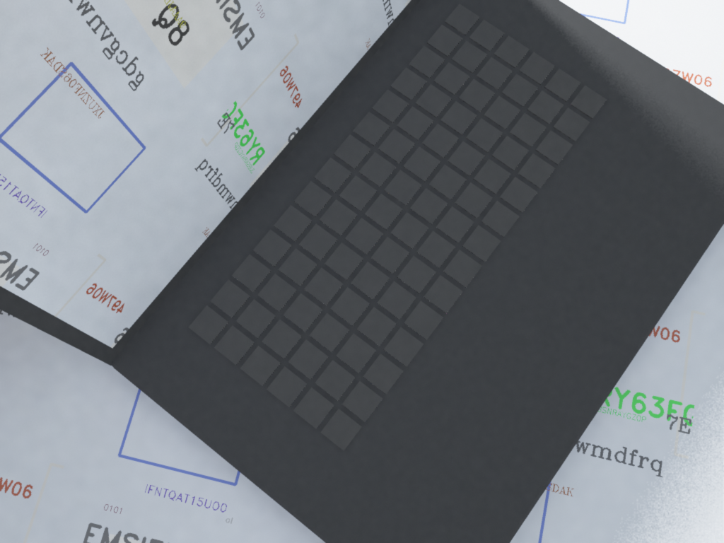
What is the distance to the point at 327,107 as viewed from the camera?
0.430 m

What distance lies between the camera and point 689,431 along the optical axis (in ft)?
1.294

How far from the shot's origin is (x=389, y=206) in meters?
0.415

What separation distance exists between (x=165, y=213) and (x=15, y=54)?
0.123 meters

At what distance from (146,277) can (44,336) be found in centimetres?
8.4

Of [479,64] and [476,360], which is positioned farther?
[479,64]

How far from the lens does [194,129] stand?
0.346m

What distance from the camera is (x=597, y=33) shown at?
0.444 meters

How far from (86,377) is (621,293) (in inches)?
12.18

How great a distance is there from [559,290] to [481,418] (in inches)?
3.39

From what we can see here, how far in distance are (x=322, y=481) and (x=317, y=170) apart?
179 mm

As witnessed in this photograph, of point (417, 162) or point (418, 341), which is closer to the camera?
point (418, 341)

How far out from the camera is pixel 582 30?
0.445 meters

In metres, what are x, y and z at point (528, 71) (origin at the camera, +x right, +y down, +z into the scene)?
(0.103, -0.124, 0.437)

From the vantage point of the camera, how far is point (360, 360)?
0.392 metres

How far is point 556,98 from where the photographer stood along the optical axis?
0.433m

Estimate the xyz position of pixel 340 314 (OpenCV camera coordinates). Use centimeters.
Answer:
(-1.2, 2.4, 39.9)

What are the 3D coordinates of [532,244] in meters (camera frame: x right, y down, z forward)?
(0.099, -0.015, 0.410)

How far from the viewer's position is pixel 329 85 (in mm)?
419

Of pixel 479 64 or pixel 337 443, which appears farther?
pixel 479 64

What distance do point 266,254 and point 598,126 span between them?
215mm
